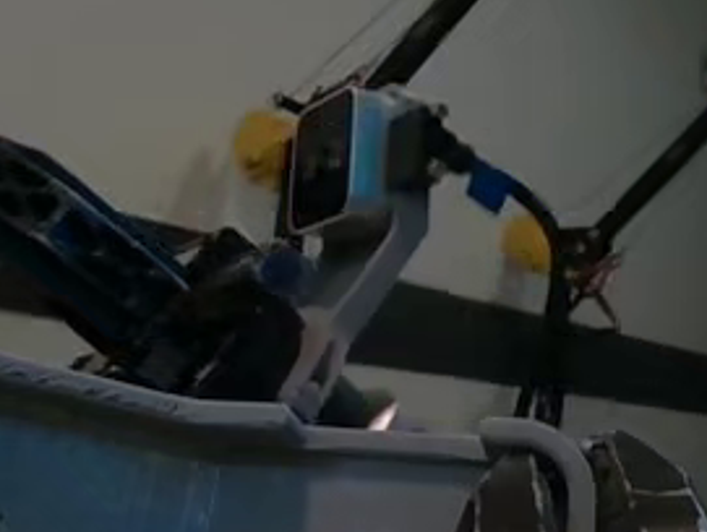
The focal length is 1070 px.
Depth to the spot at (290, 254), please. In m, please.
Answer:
0.286 m
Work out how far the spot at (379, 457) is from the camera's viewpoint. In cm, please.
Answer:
13.6 cm
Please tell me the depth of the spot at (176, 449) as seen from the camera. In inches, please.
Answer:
5.7 in
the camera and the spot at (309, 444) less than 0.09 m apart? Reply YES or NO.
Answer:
NO
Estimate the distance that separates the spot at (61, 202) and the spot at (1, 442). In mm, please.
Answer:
123 mm
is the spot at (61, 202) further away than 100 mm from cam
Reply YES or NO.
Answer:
YES
